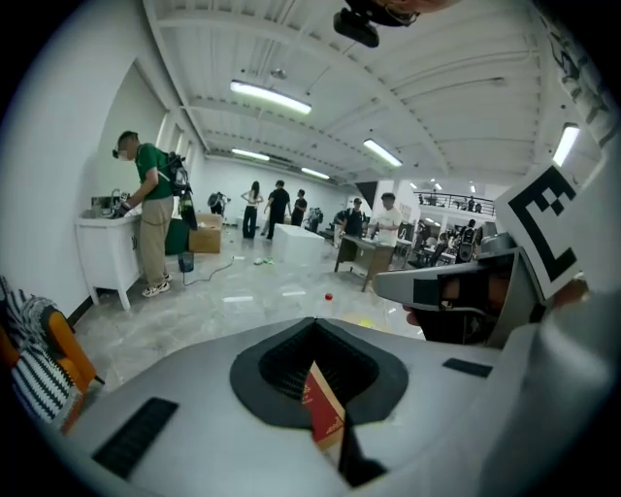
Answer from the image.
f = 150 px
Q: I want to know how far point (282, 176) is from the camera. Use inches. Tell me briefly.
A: The range from the camera to point (282, 176) is 192.7in.
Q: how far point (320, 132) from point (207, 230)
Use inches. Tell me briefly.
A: Point (320, 132) and point (207, 230) are 120.8in apart.
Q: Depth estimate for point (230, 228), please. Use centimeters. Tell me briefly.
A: In this image, the depth of point (230, 228) is roughly 450.4cm.
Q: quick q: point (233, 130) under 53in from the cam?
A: Nope
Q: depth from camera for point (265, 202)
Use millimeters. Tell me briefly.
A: Looking through the camera, point (265, 202) is about 4797mm away.
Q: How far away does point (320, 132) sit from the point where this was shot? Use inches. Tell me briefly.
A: In this image, the depth of point (320, 132) is roughly 108.7in.
